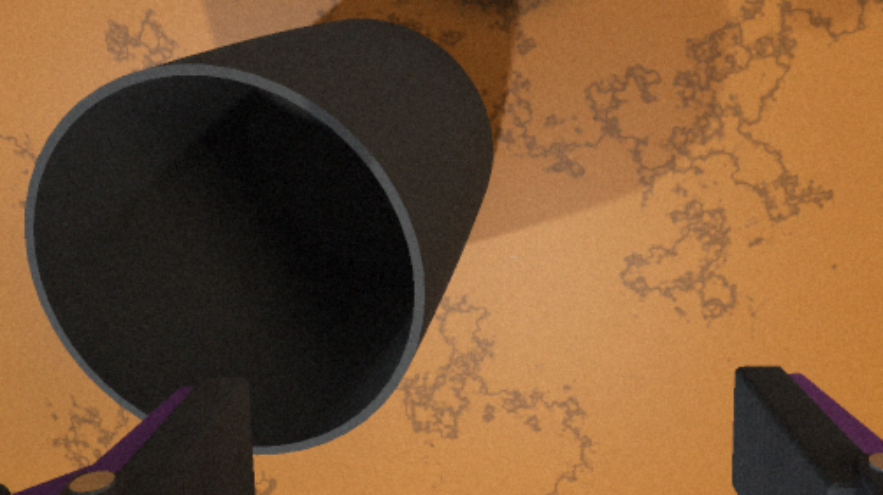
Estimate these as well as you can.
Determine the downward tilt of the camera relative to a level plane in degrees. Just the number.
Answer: 64
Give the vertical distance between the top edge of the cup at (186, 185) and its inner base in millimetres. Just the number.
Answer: 105
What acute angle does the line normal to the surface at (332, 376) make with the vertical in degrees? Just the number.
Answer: 89
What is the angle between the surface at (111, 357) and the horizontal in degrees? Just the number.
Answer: 90
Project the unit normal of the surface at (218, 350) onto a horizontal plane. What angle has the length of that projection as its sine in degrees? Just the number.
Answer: 89
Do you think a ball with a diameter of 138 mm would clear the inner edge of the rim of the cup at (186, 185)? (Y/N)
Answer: N
